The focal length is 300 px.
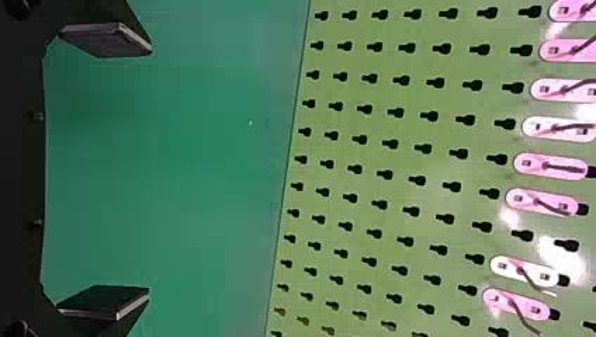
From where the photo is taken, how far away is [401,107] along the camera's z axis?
50.0 centimetres

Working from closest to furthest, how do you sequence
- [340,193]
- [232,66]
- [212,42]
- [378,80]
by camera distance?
[212,42]
[232,66]
[378,80]
[340,193]

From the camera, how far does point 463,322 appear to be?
493 mm

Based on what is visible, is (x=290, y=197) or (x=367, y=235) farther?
(x=290, y=197)

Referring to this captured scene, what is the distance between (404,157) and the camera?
1.650 feet

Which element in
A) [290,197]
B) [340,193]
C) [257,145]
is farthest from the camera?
[290,197]

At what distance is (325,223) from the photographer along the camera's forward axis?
22.39 inches

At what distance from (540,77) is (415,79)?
16.7 centimetres

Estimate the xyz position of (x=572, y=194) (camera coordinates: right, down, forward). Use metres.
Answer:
(0.378, 0.032, 0.415)

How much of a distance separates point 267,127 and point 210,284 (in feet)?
0.831

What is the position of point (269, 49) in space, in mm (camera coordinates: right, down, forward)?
(-46, -185, 462)

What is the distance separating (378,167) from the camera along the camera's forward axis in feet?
1.709

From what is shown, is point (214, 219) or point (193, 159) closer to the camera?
point (193, 159)

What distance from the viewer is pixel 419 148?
0.502 meters

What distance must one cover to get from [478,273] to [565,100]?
0.909 feet

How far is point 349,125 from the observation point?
53.7 cm

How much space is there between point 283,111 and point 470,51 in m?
0.311

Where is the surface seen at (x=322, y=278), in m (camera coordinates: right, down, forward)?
(0.044, 0.206, 0.580)

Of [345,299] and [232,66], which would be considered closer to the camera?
[232,66]

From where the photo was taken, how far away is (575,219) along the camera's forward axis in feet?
1.363

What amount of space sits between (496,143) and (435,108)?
0.103 meters

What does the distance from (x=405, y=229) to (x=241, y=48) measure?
1.252 ft

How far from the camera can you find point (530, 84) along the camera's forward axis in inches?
16.83
